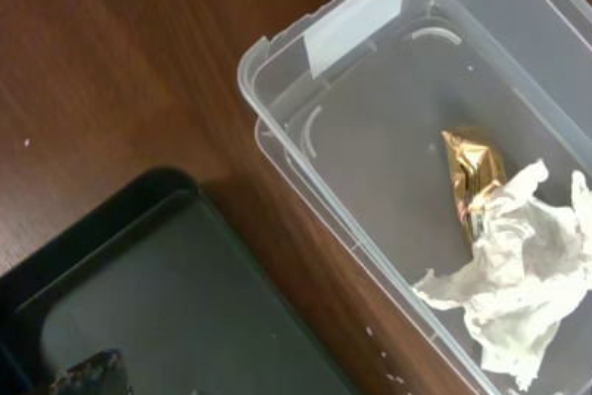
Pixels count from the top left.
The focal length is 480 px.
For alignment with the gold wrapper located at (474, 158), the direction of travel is right.
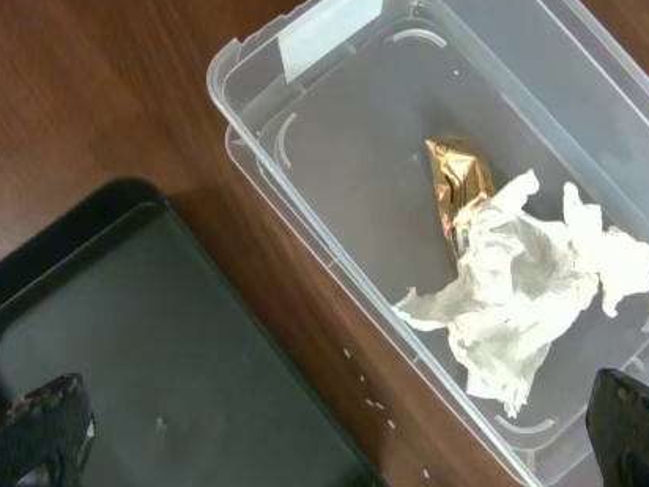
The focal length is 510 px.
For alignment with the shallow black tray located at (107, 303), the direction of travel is left.
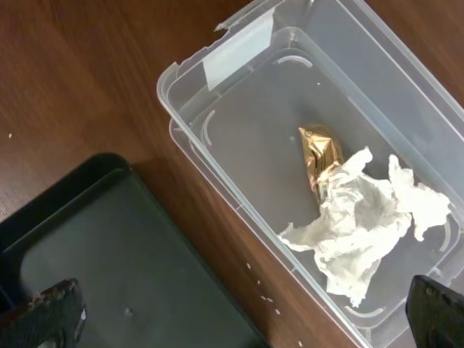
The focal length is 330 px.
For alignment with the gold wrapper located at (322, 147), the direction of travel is right.
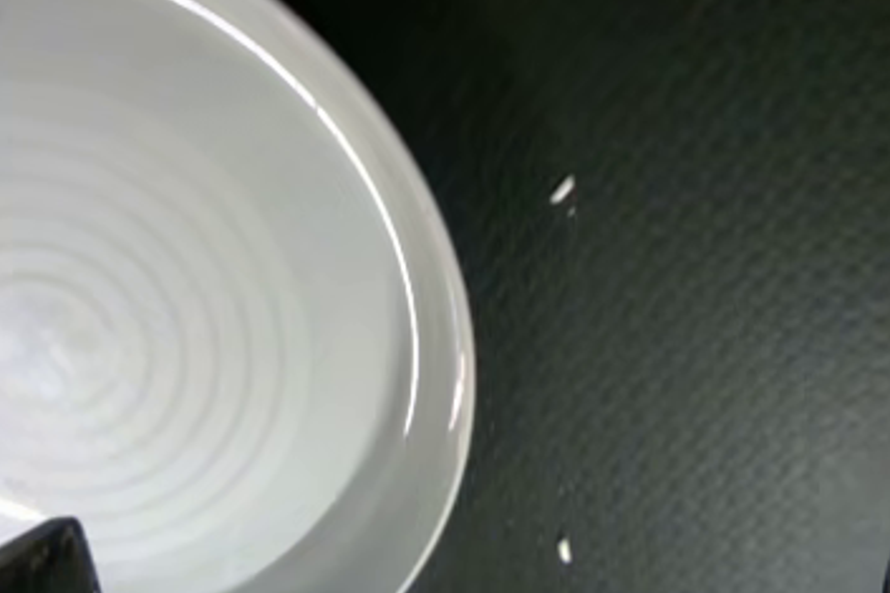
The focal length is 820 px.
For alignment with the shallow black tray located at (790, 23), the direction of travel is right.
